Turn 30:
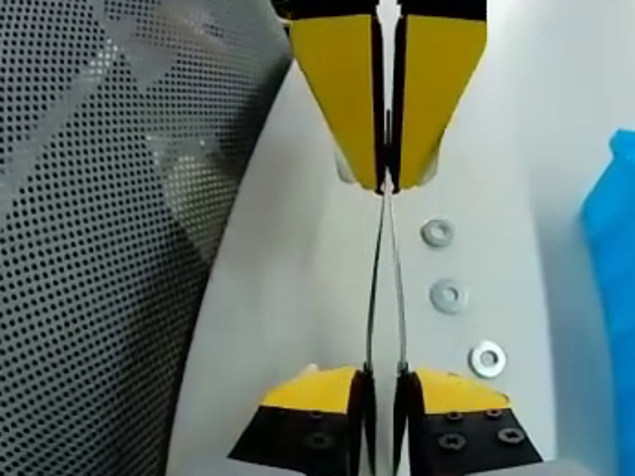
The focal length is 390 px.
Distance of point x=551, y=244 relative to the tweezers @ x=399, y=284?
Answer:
3.2 in
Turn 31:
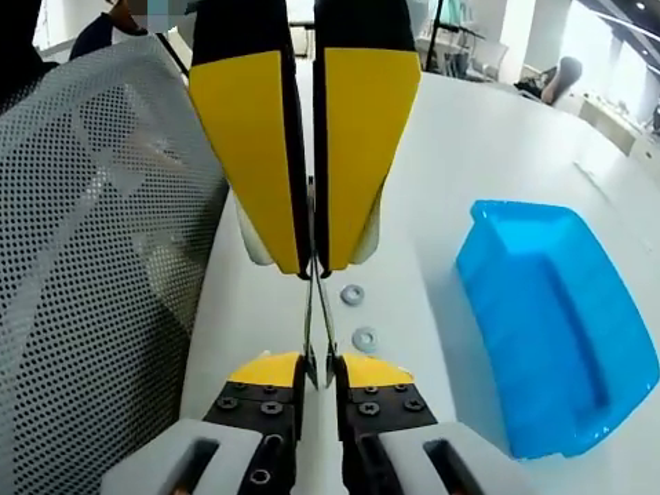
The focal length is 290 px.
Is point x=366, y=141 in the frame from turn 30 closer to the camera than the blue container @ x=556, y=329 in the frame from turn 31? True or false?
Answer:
true
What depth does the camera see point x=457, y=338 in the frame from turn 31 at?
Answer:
6.5 in
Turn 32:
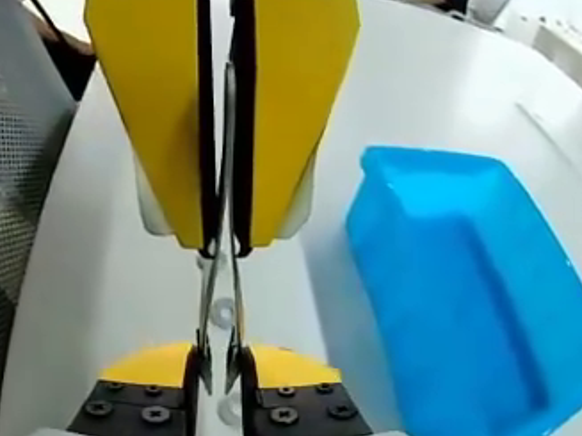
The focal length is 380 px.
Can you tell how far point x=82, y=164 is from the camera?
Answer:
8.3 in
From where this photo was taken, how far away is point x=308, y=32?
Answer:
2.4 in
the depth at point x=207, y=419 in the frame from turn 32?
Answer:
5.4 in
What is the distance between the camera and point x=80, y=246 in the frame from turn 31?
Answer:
4.6 in
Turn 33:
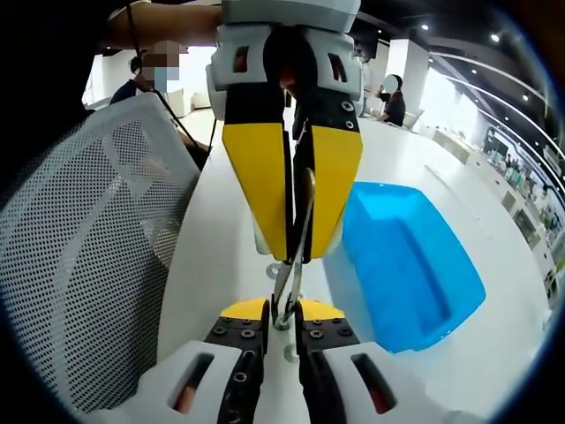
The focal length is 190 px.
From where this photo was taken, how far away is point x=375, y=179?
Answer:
12.1 in
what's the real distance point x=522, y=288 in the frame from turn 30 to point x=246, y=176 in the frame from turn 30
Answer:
5.6 in
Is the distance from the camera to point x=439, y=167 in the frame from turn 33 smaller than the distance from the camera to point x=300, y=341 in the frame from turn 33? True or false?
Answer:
false
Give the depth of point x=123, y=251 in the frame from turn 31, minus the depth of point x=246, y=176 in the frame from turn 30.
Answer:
-1.8 in
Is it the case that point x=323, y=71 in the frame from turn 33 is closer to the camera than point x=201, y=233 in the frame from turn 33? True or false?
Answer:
true
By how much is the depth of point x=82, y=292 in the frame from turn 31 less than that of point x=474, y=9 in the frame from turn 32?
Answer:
69.9 in
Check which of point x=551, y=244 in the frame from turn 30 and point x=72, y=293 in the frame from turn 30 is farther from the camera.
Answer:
point x=551, y=244 in the frame from turn 30
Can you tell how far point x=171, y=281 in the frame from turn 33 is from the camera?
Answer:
5.4 in
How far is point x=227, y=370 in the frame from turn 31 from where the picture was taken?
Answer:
5.6 in
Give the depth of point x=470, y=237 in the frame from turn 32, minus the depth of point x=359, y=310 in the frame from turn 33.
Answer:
4.3 in
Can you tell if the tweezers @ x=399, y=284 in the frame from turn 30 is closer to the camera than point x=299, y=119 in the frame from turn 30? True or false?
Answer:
true
